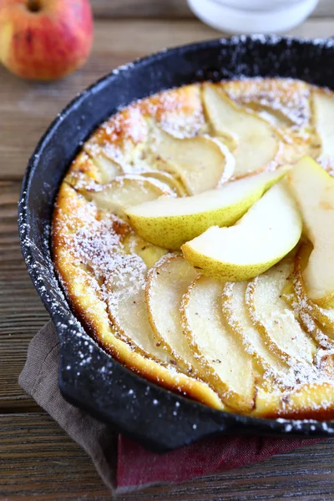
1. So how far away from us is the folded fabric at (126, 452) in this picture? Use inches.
Estimated at 18.5 inches.
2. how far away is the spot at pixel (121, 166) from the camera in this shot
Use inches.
Maybe 24.1 inches.
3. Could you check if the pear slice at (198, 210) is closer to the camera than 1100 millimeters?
Yep
